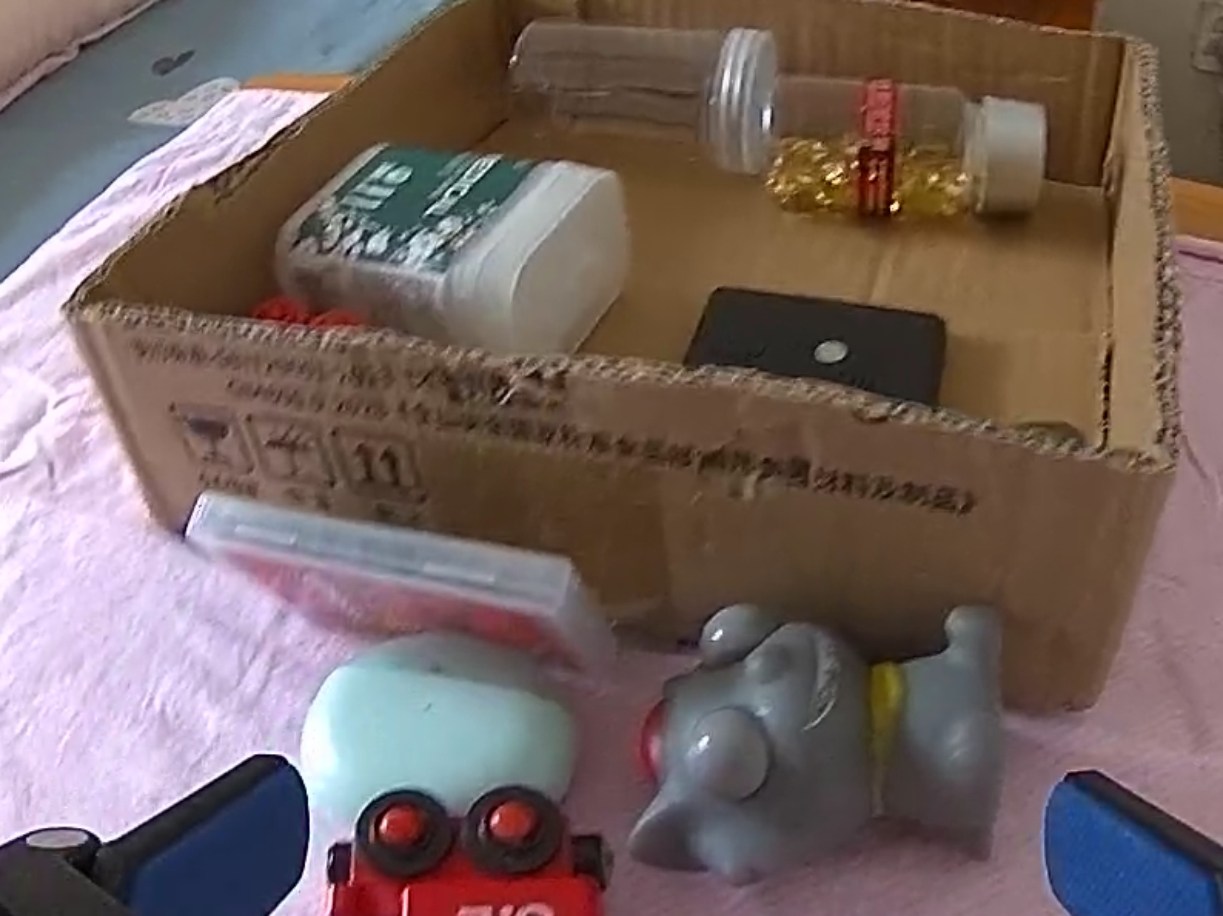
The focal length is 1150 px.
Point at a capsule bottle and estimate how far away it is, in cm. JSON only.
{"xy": [898, 162], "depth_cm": 35.7}
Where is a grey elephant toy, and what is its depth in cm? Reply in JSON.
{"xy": [810, 755], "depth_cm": 20.7}
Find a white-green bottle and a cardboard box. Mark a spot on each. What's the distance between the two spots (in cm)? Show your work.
White-green bottle: at (452, 237), depth ≈ 29.3 cm
Cardboard box: at (656, 437), depth ≈ 22.2 cm
Gap across the image ≈ 8.0 cm
Depth gap = 29.3 − 22.2 = 7.1 cm
Total distance = √(gap across the image² + depth gap²) = √(8.0² + 7.1²) = 10.7 cm
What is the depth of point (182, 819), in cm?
10.5
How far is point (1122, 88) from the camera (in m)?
0.367
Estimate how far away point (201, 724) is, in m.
0.258
